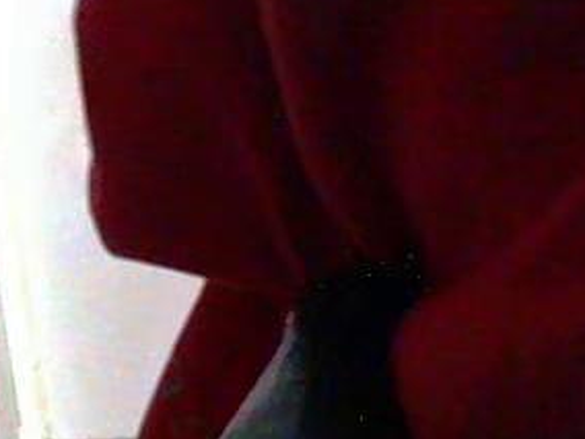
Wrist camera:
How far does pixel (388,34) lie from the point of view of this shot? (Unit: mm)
Around 63 mm.

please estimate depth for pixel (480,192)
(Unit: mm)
Maybe 61 mm.

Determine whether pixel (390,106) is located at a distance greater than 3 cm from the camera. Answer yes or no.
Yes.

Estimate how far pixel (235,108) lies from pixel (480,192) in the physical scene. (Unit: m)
It's about 0.029 m.

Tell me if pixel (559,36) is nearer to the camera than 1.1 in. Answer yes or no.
No.

